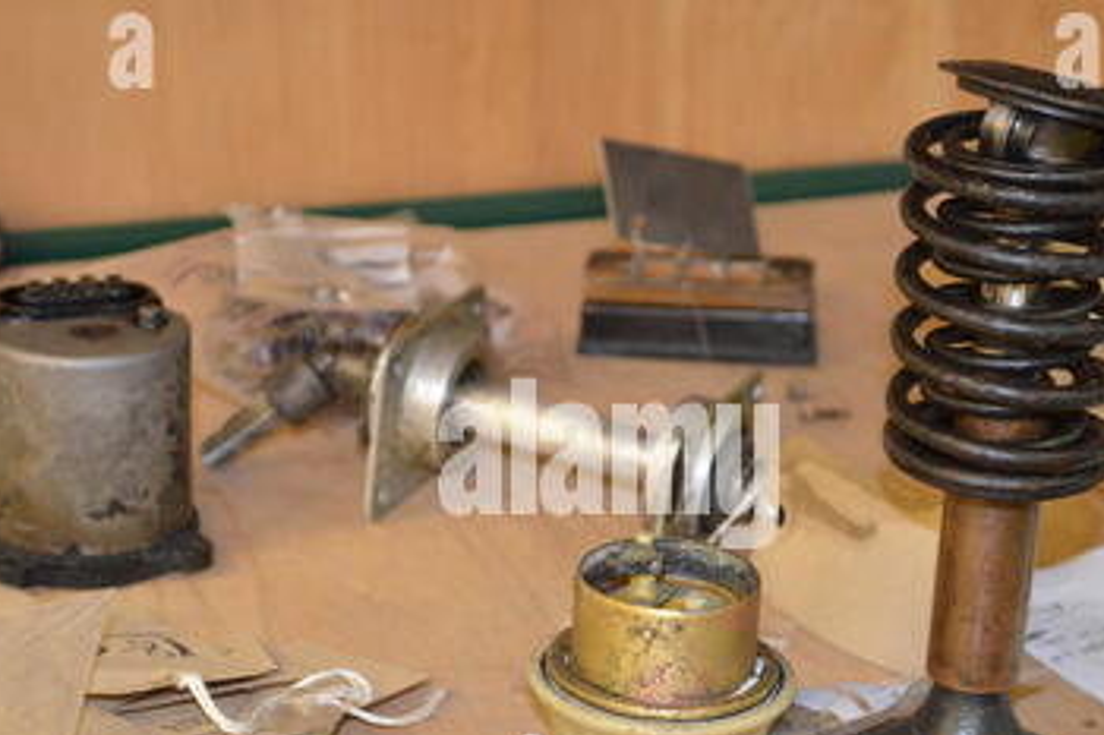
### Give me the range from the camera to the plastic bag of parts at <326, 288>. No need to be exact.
The camera is 948 millimeters from the plastic bag of parts at <326, 288>.

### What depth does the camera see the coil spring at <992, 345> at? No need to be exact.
That's 635 millimeters.

